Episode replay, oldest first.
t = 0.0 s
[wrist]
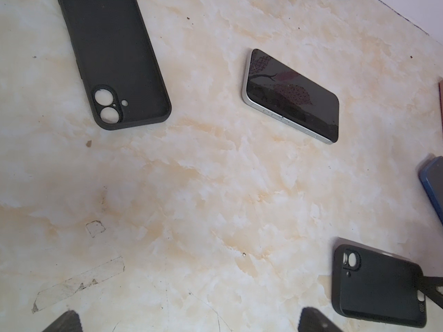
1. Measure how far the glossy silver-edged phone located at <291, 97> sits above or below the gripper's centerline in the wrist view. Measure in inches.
up 2.3
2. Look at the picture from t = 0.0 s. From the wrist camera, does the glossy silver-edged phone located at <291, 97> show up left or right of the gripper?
right
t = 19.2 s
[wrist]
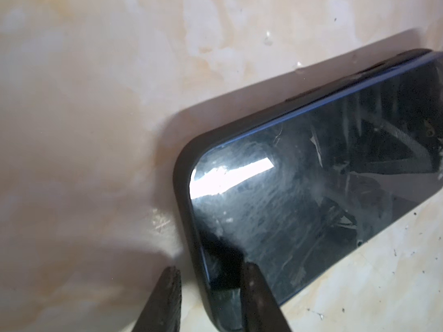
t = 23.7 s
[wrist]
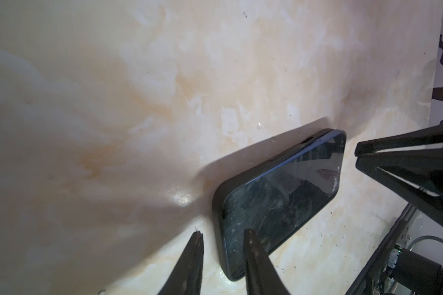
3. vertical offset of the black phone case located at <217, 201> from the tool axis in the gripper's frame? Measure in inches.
up 0.5
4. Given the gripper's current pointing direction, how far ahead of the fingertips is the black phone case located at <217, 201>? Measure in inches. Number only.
0.7
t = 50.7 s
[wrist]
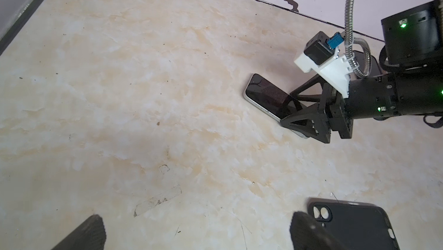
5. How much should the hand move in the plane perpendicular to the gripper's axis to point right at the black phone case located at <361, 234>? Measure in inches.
right 10.4, down 8.4
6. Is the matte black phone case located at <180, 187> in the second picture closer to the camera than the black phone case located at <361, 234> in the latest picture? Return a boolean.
True
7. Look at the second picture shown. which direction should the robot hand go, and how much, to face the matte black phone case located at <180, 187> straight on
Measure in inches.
left 0.3, up 1.4
